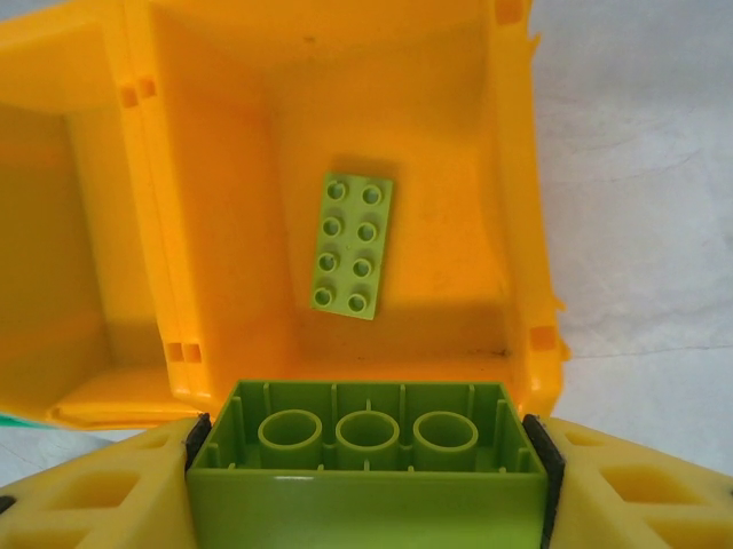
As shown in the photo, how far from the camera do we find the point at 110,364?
259mm

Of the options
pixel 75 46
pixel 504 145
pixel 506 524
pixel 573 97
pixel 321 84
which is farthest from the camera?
pixel 321 84

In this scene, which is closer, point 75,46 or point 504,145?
point 504,145

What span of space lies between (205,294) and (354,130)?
0.331 ft

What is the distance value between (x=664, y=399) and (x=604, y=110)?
0.125 m

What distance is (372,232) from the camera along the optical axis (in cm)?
20.0

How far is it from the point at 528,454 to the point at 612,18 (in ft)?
0.577

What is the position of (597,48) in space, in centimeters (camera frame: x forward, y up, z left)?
(17.6, 9.0, -9.3)

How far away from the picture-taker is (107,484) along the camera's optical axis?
6.7 cm

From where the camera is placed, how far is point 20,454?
0.304 m

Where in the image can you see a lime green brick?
[367, 440]

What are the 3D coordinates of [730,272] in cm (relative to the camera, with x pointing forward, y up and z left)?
(17.7, 0.1, -14.7)

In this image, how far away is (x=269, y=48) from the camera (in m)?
0.180

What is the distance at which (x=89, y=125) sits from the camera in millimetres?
237

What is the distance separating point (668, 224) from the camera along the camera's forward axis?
180 mm

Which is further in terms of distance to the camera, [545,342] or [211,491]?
[545,342]

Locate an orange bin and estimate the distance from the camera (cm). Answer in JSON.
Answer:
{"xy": [504, 230], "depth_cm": 12.7}

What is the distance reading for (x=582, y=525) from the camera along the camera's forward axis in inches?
2.52

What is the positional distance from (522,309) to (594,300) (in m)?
0.086
